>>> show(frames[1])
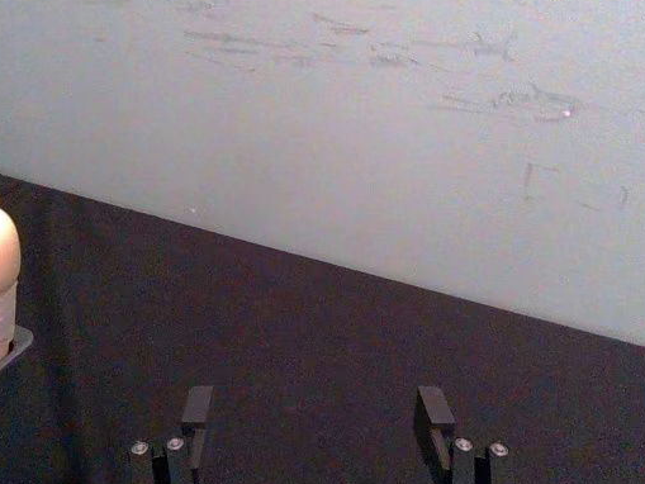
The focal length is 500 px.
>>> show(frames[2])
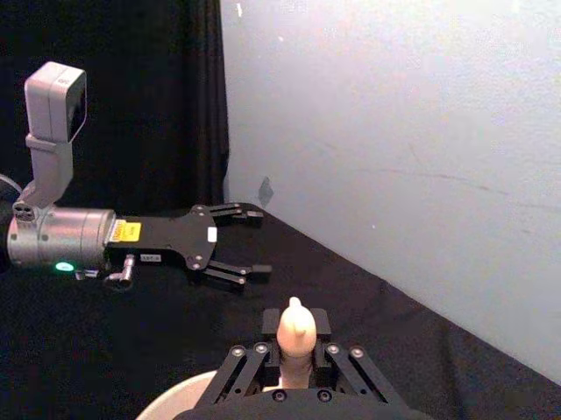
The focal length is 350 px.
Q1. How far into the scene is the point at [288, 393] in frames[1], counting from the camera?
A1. about 289 mm

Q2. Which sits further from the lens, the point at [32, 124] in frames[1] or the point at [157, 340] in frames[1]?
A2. the point at [32, 124] in frames[1]

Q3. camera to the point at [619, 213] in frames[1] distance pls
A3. about 352 mm

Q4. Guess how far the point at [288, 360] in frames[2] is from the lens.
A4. about 139 mm

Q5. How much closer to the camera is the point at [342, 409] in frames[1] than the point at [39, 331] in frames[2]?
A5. 98 mm

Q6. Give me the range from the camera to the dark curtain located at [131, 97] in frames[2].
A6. about 837 mm

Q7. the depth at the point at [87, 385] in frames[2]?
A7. about 319 mm

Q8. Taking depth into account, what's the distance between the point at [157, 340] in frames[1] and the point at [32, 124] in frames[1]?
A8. about 267 mm

